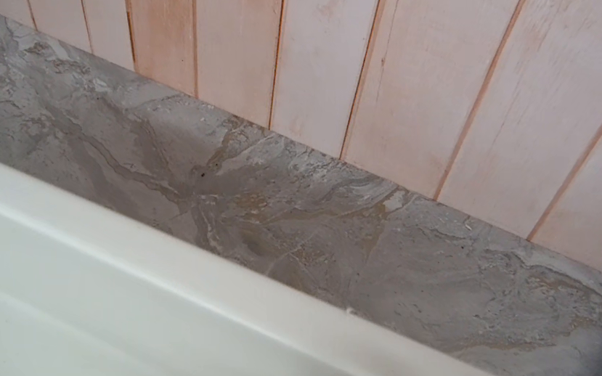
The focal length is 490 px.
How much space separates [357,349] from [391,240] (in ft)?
0.798

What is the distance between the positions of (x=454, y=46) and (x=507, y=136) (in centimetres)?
6.6

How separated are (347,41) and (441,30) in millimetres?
62

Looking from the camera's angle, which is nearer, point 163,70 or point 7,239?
point 7,239

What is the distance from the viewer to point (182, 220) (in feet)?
1.098

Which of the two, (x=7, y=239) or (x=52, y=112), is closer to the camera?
(x=7, y=239)

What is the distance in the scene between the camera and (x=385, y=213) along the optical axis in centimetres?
35.7

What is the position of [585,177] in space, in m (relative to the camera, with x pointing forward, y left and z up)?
(0.313, -0.177, 0.006)

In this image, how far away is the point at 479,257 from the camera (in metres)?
0.341

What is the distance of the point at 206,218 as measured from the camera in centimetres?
33.8

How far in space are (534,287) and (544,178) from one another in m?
0.068

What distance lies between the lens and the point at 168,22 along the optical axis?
38.6cm

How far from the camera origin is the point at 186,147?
1.247ft

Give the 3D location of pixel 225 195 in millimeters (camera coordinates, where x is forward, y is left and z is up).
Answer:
(353, 57, -5)

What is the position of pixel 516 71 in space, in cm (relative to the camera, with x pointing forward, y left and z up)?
(29.3, -12.6, 6.4)

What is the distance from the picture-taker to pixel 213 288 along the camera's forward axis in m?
0.110

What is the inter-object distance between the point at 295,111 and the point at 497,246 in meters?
0.175

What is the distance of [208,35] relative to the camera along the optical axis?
37.5 cm

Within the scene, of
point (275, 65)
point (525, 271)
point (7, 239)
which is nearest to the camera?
point (7, 239)

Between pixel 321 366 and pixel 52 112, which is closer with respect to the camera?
pixel 321 366

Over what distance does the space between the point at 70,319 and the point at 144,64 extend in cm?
32.2

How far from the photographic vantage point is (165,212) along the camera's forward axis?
1.109 ft

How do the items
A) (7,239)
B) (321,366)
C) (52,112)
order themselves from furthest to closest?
(52,112) → (7,239) → (321,366)
